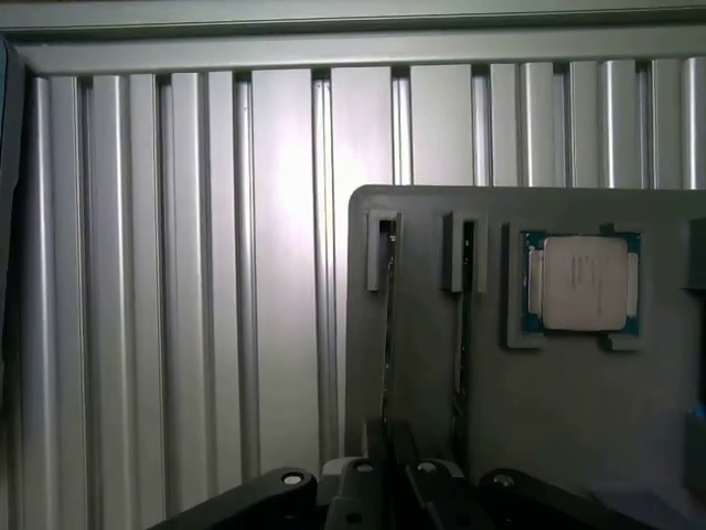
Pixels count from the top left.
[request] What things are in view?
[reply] A grooved metal surface, a grey plate with holders, a CPU, two thin upright boards in slots, and black gripper parts.
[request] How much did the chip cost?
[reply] Can't tell from the photo.
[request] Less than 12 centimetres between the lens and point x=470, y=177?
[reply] No
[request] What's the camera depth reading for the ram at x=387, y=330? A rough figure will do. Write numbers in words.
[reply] Twenty-one centimetres
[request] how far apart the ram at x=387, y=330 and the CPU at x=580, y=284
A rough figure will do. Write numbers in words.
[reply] Nine centimetres
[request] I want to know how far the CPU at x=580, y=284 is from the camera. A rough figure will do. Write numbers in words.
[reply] Nineteen centimetres
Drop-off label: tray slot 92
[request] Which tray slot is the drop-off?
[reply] Tray slot 92.
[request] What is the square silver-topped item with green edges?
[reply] It is a CPU, or computer processor chip.
